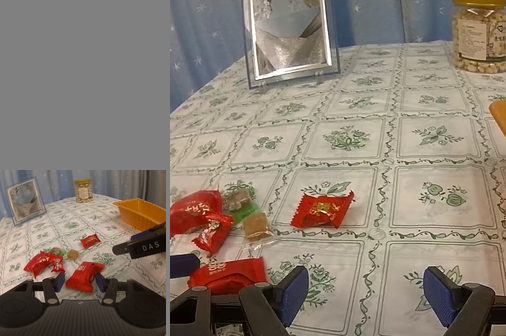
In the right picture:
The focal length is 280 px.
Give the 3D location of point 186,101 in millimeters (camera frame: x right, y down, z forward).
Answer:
(-357, -164, 601)

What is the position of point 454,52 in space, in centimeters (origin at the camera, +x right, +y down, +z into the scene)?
(19.6, -20.8, 44.6)

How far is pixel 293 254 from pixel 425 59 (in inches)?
17.65

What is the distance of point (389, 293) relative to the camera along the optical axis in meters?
0.167

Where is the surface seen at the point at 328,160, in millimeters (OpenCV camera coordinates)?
(-10, -8, 297)

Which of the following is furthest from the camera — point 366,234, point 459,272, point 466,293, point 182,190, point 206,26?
point 206,26

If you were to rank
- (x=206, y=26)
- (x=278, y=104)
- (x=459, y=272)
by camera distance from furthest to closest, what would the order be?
(x=206, y=26) > (x=278, y=104) > (x=459, y=272)

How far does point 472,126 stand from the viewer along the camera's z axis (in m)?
0.293

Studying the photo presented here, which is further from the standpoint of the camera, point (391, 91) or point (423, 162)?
point (391, 91)

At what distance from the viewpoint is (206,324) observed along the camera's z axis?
0.062 metres

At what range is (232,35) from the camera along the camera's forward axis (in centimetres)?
75.9

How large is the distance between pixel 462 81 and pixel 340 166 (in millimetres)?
254

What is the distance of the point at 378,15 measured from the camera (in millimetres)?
622

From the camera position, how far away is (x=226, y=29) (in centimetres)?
74.7

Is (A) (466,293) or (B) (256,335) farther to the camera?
(A) (466,293)

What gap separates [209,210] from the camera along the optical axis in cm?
24.2

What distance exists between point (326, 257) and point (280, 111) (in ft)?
0.887

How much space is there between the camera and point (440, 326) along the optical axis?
0.141 meters

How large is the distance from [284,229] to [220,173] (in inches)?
5.56

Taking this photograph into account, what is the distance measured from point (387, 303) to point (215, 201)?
17.8 centimetres

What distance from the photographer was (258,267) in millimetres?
188

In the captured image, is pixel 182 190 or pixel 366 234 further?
pixel 182 190

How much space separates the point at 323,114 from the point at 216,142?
6.22 inches
